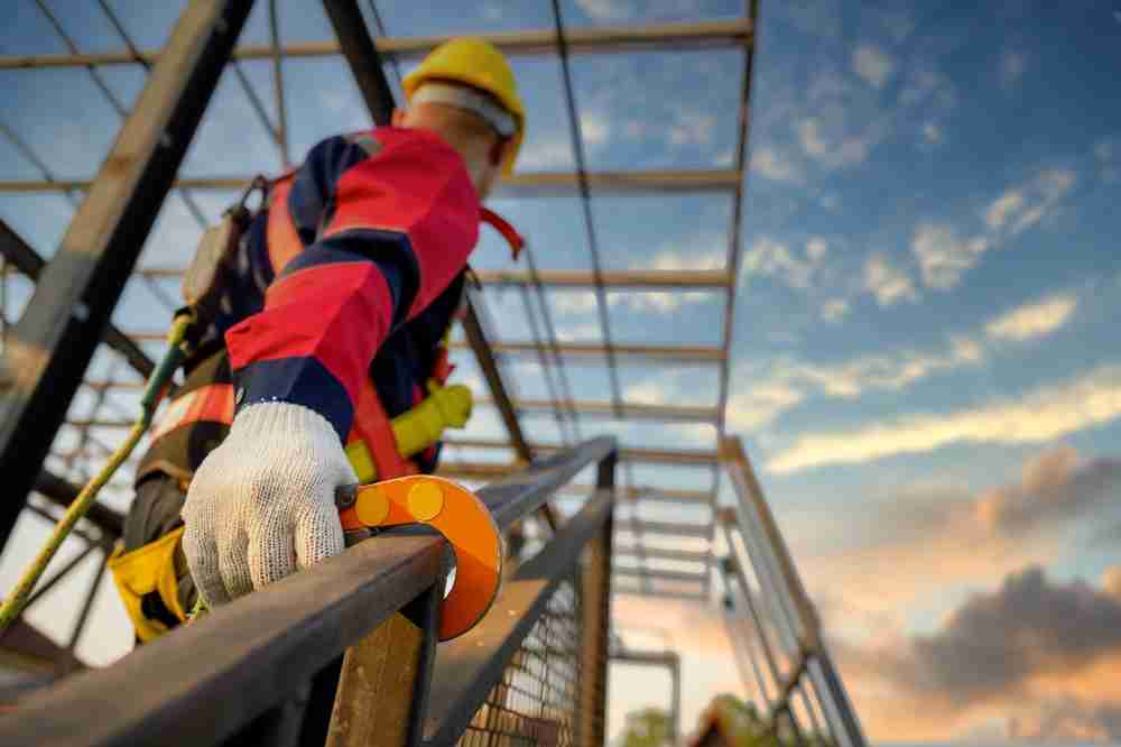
[request] Let me know the depth of the yellow hard hat near (475, 75). Report lengths in inches. Answer in a sentence.
[reply] Measured from the camera, the yellow hard hat near (475, 75) is 59.3 in away.
[request] Verify: the point at (112, 233) has smaller depth from the camera than the white knit glove near (263, 500). Return a boolean.
[reply] false
[request] Tell me the distance from the camera to the point at (315, 287). Report lengths in inches. Answer in a sentence.
[reply] In this image, the depth of the point at (315, 287) is roughly 34.8 in.
[request] What's the spatial distance between the yellow hard hat near (475, 75) and the white knit glove near (263, 500), in inches? Answer in a sentence.
[reply] The white knit glove near (263, 500) lies at a distance from the yellow hard hat near (475, 75) of about 41.3 in.
[request] hey which is further back, the point at (45, 395) or the point at (164, 486)
Answer in a sentence.
[reply] For the point at (45, 395) versus the point at (164, 486), the deeper object is the point at (164, 486).
[request] Using depth, how far is the point at (45, 395) from the point at (315, 287), in inches? Answer in a sentence.
[reply] The segment joining the point at (45, 395) and the point at (315, 287) has a length of 13.7 in.
